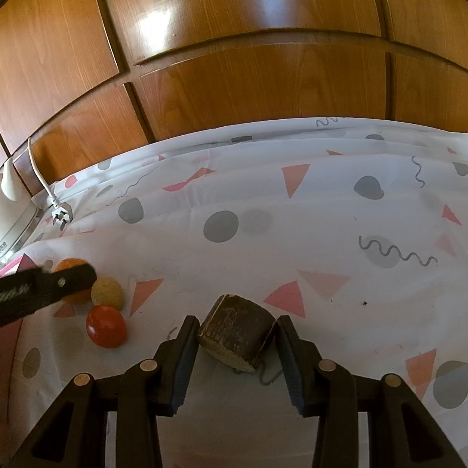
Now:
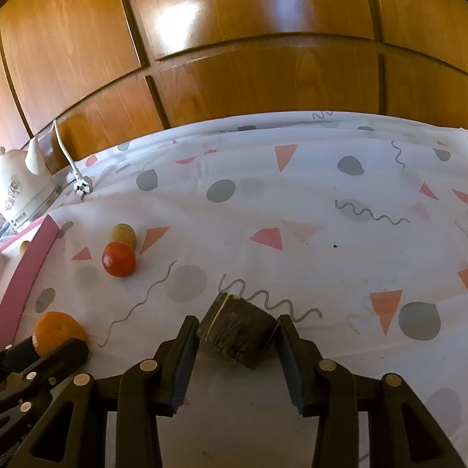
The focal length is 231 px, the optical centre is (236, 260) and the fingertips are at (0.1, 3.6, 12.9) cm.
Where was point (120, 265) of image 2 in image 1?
[107, 336]
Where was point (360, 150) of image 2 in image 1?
[379, 168]
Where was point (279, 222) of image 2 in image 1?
[297, 273]
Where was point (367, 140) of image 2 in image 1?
[386, 156]
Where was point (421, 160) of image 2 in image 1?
[441, 177]
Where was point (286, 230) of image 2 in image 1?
[306, 284]
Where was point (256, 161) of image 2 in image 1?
[260, 185]
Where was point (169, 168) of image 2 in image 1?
[156, 194]
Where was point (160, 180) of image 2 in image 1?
[145, 211]
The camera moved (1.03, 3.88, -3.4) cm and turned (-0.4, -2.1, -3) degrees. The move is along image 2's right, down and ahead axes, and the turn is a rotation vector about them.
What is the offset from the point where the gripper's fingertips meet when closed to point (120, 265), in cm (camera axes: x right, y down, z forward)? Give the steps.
Same point in image 1: (107, 336)
Lens distortion: too large to triangulate
Depth ≈ 15.9 cm
Right of the camera ≈ -8.8 cm
Down from the camera ≈ 0.4 cm
From the fingertips = (right, down, depth) - fingertips = (-8.8, 0.4, 15.9) - (0.1, 3.6, 12.9) = (-8.9, -3.2, 3.0) cm
Is that point where the fingertips would close? no
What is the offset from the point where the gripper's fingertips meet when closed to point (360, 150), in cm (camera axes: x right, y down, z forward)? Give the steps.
Same point in image 1: (379, 168)
Lens distortion: too large to triangulate
Depth ≈ 20.2 cm
Right of the camera ≈ 13.4 cm
Down from the camera ≈ -11.9 cm
From the fingertips = (right, down, depth) - fingertips = (13.4, -11.9, 20.2) - (0.1, 3.6, 12.9) = (13.3, -15.5, 7.3) cm
Is that point where the fingertips would close? no
